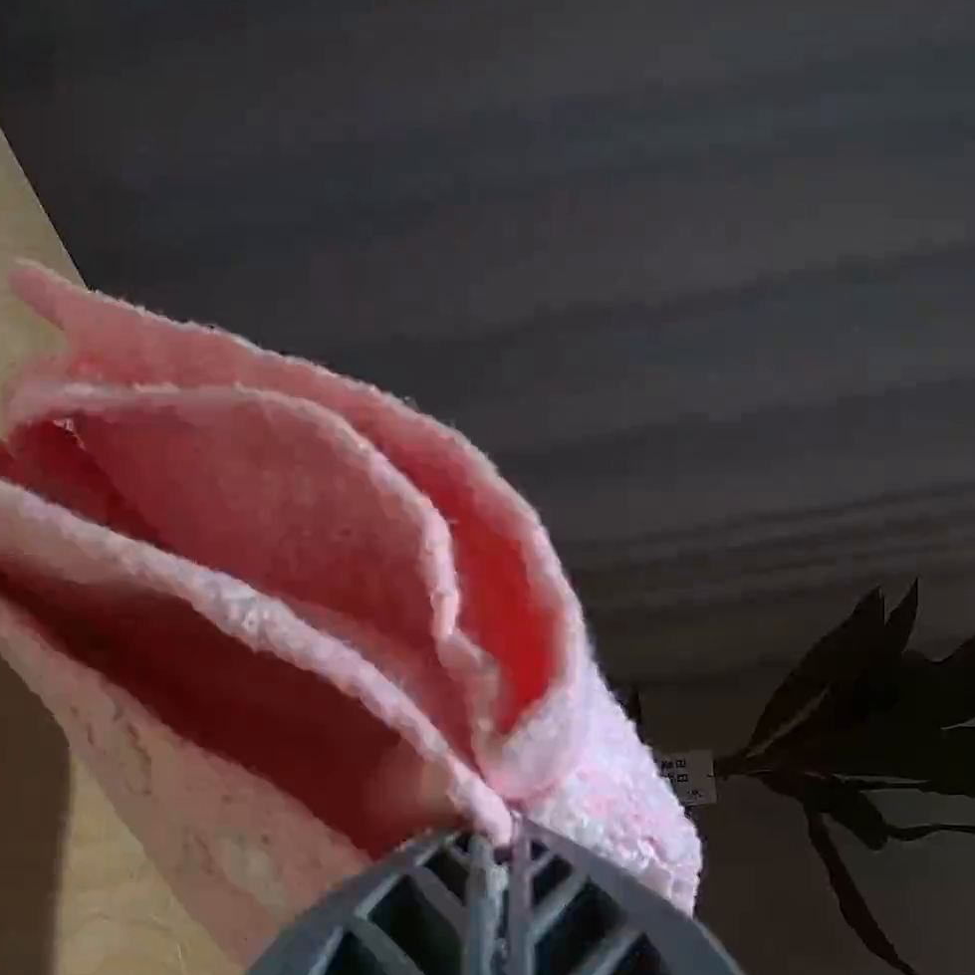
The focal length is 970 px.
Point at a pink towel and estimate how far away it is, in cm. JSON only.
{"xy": [352, 664], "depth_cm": 13.7}
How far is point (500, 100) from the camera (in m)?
0.854
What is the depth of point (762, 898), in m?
1.300
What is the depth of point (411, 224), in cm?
94.6
